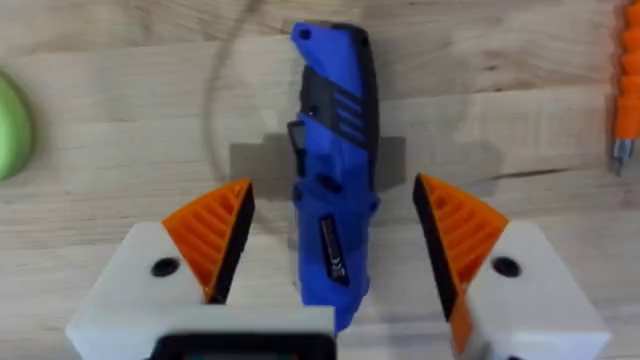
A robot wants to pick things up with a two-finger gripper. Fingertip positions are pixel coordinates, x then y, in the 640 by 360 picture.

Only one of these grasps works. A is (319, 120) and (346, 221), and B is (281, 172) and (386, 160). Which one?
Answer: B

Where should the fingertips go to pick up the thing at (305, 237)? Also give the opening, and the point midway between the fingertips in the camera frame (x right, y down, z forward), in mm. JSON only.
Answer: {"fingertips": [[277, 182], [393, 176]], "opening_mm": 77, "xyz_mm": [7, 3, 243]}

